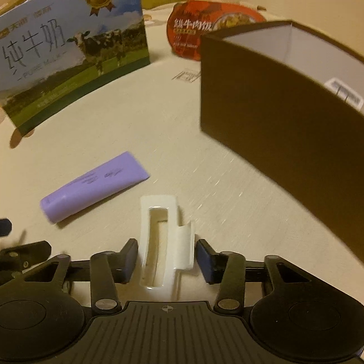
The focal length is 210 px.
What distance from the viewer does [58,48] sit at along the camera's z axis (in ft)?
0.716

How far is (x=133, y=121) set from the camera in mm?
259

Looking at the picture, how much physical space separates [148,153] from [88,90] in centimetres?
19.0

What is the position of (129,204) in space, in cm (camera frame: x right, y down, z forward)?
(-5.0, 2.1, 19.4)

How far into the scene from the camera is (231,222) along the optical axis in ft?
0.595

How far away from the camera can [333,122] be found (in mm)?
111

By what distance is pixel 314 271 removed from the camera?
151 mm

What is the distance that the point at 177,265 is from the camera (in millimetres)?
123

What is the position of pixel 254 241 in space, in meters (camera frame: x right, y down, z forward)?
(0.064, 0.051, 0.171)

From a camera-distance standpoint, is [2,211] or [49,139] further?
[49,139]

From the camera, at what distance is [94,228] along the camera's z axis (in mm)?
181

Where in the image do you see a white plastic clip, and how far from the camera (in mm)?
(165,238), 144 mm

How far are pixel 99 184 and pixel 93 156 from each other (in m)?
0.056

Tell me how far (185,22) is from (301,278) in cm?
42.3

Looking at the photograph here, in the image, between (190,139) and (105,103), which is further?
(105,103)

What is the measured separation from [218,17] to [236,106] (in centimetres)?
24.8

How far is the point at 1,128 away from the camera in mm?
292

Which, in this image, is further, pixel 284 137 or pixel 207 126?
pixel 207 126
